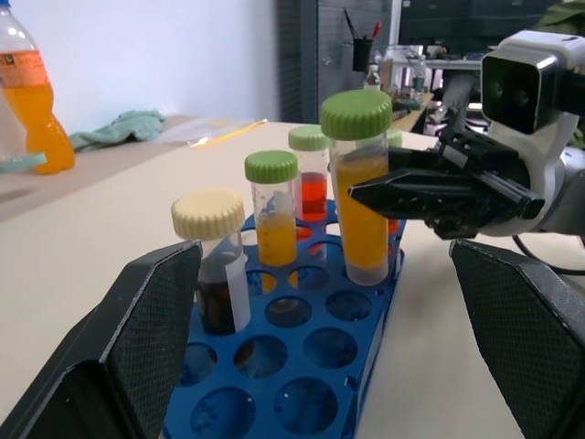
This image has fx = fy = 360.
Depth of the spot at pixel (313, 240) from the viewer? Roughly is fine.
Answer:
The depth is 27cm.
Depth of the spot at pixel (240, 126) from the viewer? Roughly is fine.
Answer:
The depth is 79cm.
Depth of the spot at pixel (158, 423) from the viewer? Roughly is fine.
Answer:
The depth is 7cm.
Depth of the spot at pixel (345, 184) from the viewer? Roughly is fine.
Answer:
The depth is 19cm.
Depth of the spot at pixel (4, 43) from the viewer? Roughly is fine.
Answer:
The depth is 49cm.
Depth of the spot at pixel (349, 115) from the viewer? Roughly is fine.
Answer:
The depth is 16cm.
